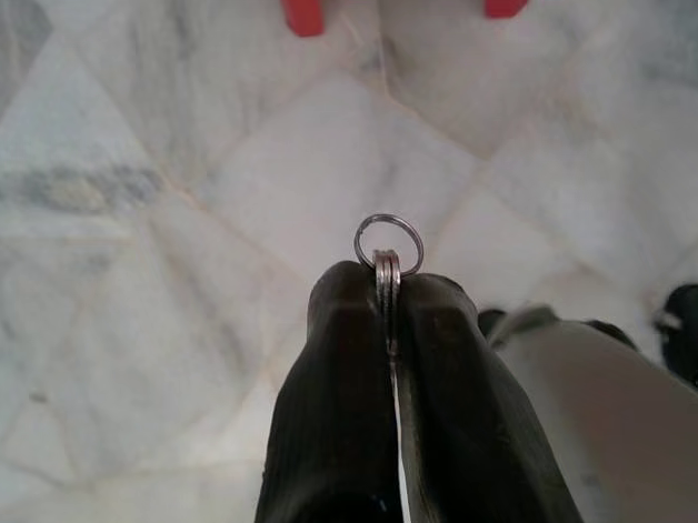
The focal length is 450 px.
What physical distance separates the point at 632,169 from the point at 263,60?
0.541 meters

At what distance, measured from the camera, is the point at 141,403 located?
0.727 m

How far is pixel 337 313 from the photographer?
0.072m

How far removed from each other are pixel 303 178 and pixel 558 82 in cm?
37.4

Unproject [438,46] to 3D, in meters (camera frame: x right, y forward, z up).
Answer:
(0.125, 0.628, 0.303)

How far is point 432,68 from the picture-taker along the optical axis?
63.0 centimetres

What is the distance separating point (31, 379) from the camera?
785 mm

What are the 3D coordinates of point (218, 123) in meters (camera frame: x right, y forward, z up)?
(-0.201, 0.691, 0.211)

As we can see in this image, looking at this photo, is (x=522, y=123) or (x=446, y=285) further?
(x=522, y=123)

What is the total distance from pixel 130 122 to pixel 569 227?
680 mm

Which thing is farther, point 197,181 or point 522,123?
point 197,181

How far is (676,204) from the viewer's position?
579mm

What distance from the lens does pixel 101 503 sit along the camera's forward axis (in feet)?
2.445

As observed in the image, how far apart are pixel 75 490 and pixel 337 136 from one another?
731 millimetres

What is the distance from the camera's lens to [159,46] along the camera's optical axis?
27.90 inches

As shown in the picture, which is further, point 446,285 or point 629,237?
point 629,237

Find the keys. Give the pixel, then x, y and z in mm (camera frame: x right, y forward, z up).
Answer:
(389, 254), at (8, 95, 1)

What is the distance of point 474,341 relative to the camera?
6.7cm

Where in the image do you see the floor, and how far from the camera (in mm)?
(160, 219), 712 mm
